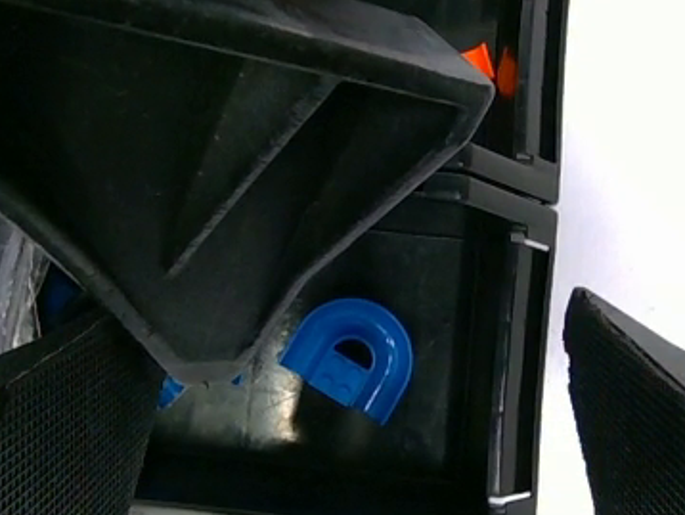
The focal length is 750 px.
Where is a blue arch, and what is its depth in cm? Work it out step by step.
Location: (349, 360)
Edges: (303, 320), (407, 384)
Size in the image = sqrt((407 - 303)^2 + (384 - 320)^2) = 122 px
Physical size: about 4.8 cm
Depth = focal length * physical size / size in the image = 750 * 4.8 / 122 = 29.5 cm
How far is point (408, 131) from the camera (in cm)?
10.3
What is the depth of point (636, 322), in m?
0.126
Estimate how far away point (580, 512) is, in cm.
29.8
